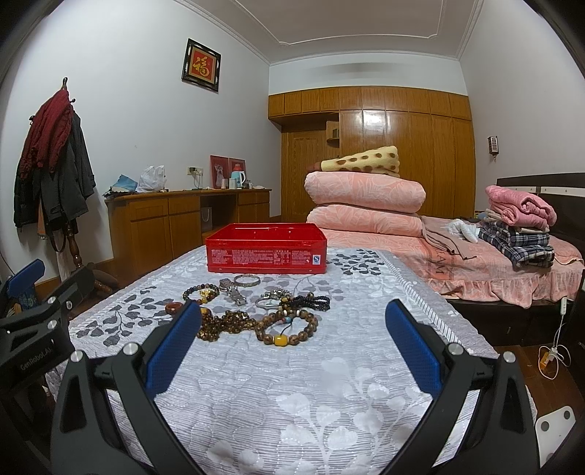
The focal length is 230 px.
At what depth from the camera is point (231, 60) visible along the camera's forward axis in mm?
2470

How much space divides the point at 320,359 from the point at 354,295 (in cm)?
16.7

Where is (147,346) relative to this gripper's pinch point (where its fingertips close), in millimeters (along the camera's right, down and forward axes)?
(-56, 4, -65)

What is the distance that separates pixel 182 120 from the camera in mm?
2041

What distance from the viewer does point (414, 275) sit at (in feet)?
1.386

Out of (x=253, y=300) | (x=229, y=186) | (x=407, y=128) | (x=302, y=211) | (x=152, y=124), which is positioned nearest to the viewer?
(x=253, y=300)

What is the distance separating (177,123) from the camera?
1990 mm

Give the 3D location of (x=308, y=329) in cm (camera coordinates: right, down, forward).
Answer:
(1.7, 10.5, 24.7)

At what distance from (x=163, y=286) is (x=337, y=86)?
3.956 m

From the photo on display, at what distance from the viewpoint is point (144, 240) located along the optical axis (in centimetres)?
143.6

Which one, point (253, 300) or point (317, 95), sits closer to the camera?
point (253, 300)

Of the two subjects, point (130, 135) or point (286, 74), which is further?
point (286, 74)

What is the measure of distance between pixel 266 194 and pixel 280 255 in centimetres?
274.7

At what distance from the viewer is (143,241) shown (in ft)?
4.682

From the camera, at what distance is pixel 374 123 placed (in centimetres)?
304.1

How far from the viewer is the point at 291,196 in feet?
14.174

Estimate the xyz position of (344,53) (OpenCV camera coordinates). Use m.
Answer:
(0.908, -3.354, 2.929)

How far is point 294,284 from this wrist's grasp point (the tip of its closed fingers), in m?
0.268

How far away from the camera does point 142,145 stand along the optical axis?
1.653m

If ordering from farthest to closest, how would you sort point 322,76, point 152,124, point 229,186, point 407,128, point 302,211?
point 302,211 → point 322,76 → point 407,128 → point 229,186 → point 152,124

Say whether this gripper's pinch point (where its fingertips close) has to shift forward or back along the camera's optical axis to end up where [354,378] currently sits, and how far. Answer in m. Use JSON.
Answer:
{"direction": "forward", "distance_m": 0.041}

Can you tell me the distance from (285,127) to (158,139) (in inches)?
113.78

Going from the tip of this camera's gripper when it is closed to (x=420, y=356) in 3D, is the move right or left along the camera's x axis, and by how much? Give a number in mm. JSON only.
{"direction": "right", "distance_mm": 48}

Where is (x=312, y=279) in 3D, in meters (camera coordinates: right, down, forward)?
(0.034, 0.074, 0.415)

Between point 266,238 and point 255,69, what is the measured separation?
3831 mm

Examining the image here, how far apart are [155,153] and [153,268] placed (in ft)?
3.788

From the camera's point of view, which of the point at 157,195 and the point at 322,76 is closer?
the point at 157,195
